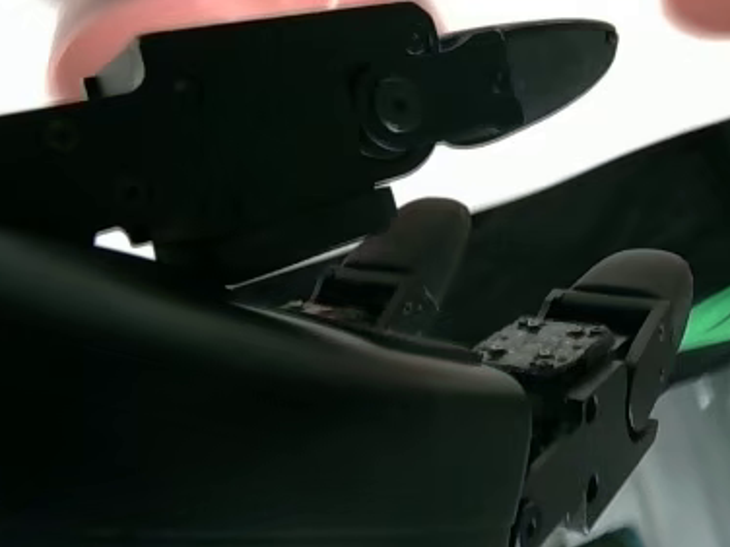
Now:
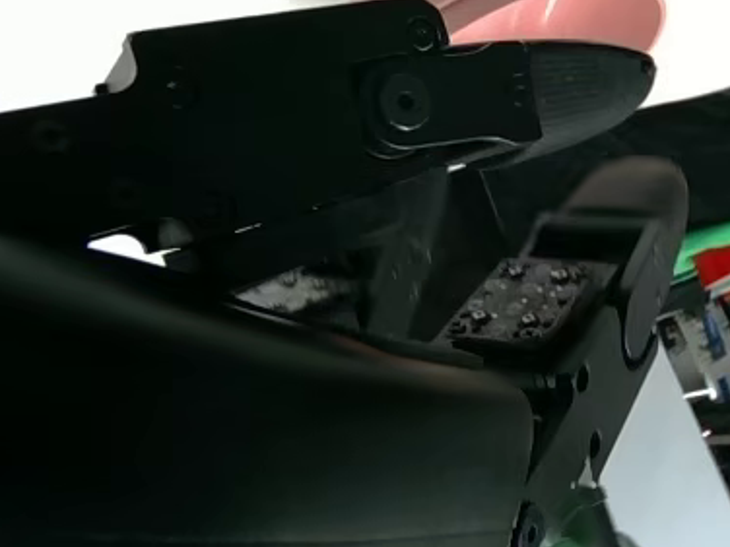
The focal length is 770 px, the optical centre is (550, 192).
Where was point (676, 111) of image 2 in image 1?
out of view
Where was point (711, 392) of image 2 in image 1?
out of view
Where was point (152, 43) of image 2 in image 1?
on the gripper
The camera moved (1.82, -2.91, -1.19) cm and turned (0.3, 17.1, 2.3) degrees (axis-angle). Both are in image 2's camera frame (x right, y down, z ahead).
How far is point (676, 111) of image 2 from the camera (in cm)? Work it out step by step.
In image 1: out of view, so can't triangulate
Depth ≈ 88.4 cm
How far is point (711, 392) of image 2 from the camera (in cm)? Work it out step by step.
In image 1: out of view, so can't triangulate
Depth ≈ 547.5 cm
